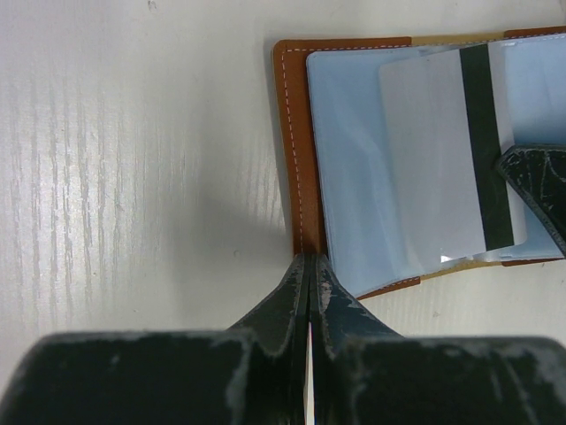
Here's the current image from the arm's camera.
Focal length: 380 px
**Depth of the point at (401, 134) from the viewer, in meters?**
0.144 m

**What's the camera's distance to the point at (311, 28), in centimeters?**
13.3 cm

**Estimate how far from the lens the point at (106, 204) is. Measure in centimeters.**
12.8 cm

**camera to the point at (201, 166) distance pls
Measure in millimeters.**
133 mm

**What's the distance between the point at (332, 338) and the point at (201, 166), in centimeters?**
8.3 cm

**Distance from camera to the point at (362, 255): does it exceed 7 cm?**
yes

